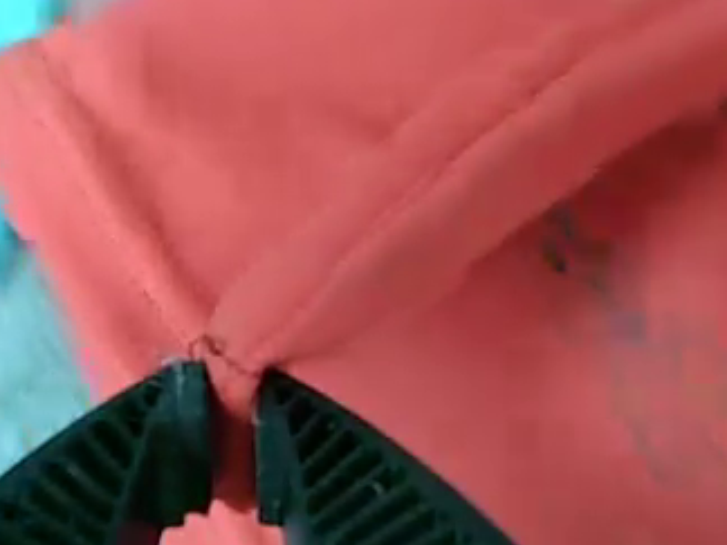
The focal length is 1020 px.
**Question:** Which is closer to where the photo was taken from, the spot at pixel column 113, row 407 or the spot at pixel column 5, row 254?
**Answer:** the spot at pixel column 113, row 407

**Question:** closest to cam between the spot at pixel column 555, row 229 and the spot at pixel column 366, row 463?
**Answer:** the spot at pixel column 366, row 463

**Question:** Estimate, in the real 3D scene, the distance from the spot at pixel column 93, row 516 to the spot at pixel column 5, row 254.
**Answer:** 10.7 centimetres

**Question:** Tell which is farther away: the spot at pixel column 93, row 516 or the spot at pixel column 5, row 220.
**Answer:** the spot at pixel column 5, row 220

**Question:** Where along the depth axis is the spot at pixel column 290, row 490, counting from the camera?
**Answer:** 10.9 centimetres

